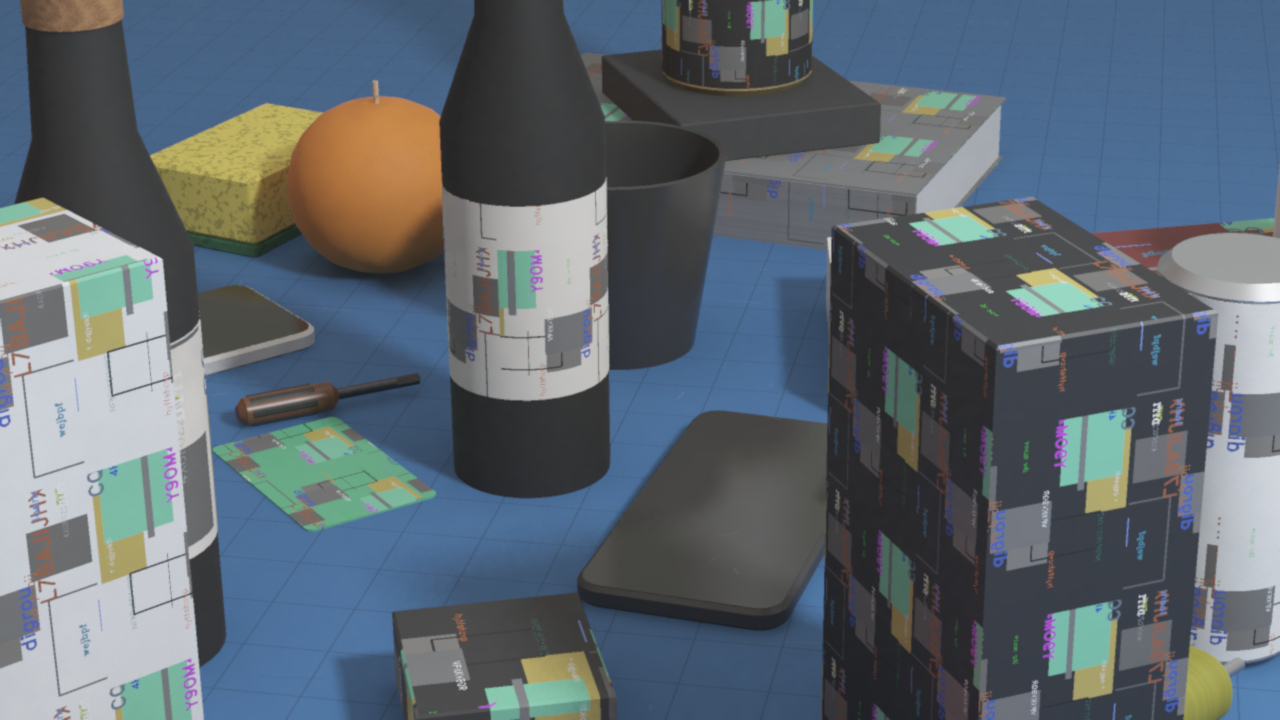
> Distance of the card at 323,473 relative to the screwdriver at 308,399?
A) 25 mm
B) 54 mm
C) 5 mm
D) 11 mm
B
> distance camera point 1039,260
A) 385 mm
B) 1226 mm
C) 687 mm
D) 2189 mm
C
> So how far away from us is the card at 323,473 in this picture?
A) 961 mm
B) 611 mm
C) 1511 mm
A
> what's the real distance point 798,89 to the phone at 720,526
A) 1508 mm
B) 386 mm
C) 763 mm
B
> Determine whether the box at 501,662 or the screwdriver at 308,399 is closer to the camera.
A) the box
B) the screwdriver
A
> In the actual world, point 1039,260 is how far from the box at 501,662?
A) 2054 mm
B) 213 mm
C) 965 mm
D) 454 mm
B
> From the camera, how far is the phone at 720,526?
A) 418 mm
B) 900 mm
B
